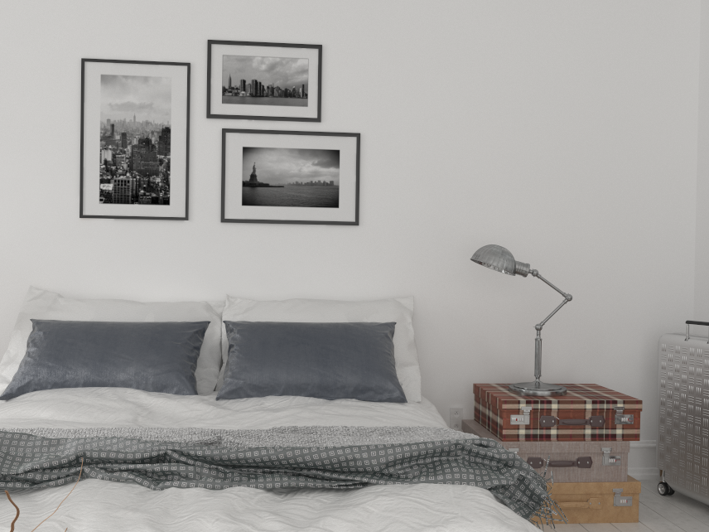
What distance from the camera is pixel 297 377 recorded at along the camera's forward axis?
10.4ft

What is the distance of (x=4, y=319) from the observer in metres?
3.73

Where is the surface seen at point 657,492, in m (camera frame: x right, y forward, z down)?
(1.56, 3.76, 1.17)

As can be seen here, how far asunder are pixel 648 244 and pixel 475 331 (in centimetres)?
108

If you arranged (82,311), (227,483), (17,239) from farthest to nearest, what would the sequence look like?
(17,239) → (82,311) → (227,483)

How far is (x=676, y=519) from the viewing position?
3.34 m

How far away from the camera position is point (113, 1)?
3.79 metres

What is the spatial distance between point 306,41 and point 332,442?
237 cm

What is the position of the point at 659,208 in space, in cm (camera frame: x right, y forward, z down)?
(168, 405, -32)

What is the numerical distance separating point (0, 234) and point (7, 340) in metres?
0.54

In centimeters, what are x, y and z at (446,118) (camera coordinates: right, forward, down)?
(49, 395, -79)

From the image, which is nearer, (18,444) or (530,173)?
(18,444)

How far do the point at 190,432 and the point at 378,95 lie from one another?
2.22 metres

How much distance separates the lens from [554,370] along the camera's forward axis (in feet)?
13.1

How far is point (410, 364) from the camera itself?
3.54 meters

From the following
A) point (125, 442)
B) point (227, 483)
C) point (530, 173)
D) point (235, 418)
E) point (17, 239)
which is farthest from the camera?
point (530, 173)

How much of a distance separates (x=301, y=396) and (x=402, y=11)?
6.95ft

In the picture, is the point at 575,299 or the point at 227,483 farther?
the point at 575,299

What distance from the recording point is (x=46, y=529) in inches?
64.0

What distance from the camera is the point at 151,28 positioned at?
3.81 m

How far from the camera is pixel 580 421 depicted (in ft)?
10.6

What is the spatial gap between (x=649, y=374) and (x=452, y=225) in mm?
1372

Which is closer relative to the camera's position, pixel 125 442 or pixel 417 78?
pixel 125 442
